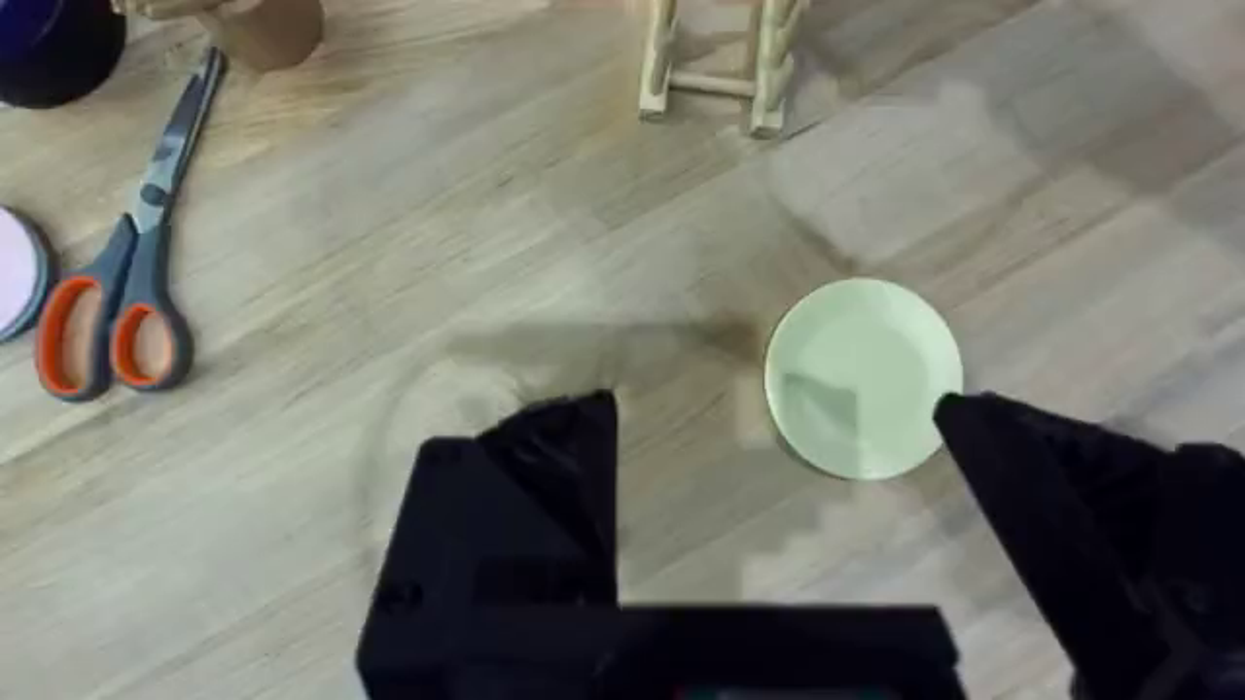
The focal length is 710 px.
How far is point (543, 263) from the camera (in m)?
0.408
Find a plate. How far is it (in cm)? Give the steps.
Pixel: (862, 356)
Endpoints: (825, 472), (896, 286)
Size in the image = √((896 − 825)² + (472 − 286)²) = 199 px
Actual size ≈ 11.4 cm
Distance = focal length × actual size / size in the image = 710 × 11.4 / 199 = 40.7 cm
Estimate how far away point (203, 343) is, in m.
0.397
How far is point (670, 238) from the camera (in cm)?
41.2
